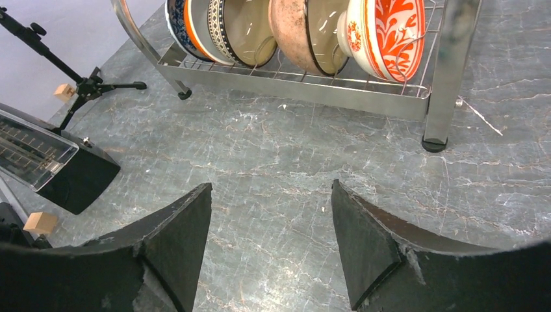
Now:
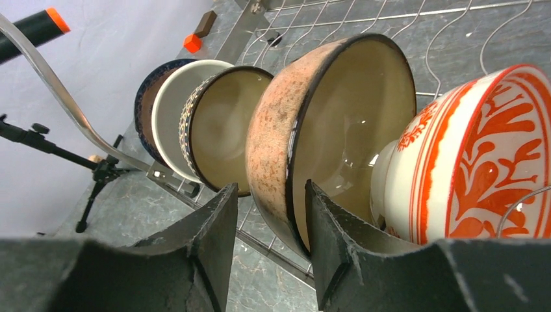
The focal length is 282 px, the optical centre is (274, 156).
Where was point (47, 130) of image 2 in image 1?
[45, 32]
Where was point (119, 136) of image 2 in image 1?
[96, 69]
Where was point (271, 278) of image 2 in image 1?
[258, 131]
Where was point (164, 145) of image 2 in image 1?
[195, 20]
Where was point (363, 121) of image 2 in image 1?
[332, 8]
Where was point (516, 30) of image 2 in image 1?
out of view
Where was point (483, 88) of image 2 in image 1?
out of view
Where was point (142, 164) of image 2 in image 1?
[156, 53]
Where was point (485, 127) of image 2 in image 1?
[392, 8]
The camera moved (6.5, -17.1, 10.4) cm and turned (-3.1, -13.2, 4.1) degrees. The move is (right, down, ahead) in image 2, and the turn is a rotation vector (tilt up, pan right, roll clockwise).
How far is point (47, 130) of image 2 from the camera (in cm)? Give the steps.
In image 1: (45, 32)
Lens distortion: small
With the camera's turn undone = (45, 32) rotated by (3.1, 13.2, -4.1) degrees = (126, 45)
Shift in y = 45 - 130 = -85 px
Pixels from centre = 45 - 156 = -111 px
Depth = (focal length * move down - pixels from centre * move ahead) / shift = (282 * (-17.1) - (-111) * 10.4) / (-85) = (-4822.2 - (-1154.4)) / (-85) = -3667.8 / (-85) = 43.2 cm
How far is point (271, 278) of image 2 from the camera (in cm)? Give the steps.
In image 1: (258, 131)
Lens distortion: small
With the camera's turn undone = (258, 131) rotated by (3.1, 13.2, -4.1) degrees = (321, 114)
Shift in y = 114 - 278 = -164 px
Pixels from centre = 114 - 156 = -42 px
Depth = (focal length * move down - pixels from centre * move ahead) / shift = (282 * (-17.1) - (-42) * 10.4) / (-164) = (-4822.2 - (-436.8)) / (-164) = -4385.4 / (-164) = 26.7 cm
